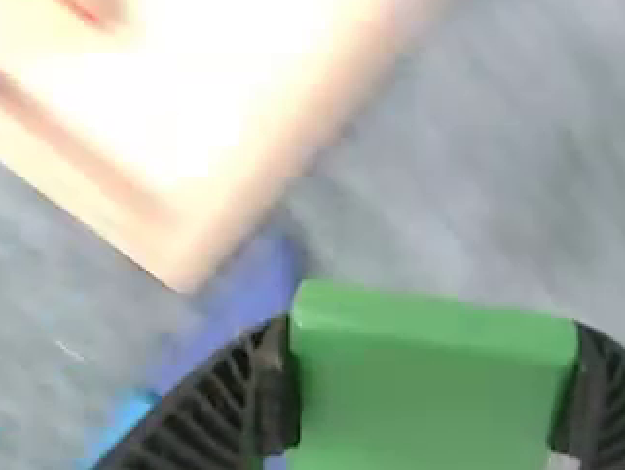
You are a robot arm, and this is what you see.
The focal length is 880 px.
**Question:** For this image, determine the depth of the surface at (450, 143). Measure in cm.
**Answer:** It's 18.2 cm away.

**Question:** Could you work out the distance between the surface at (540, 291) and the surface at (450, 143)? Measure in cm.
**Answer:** The distance is about 4.0 cm.

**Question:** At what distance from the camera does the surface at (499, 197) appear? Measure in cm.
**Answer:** The depth is 18.5 cm.

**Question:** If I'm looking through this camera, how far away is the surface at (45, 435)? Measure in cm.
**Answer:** Somewhere near 21.3 cm.

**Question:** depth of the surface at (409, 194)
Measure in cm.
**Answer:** Roughly 18.6 cm.

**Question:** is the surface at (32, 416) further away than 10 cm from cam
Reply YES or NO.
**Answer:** YES

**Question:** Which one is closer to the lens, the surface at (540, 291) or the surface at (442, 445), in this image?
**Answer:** The surface at (442, 445), it seems.

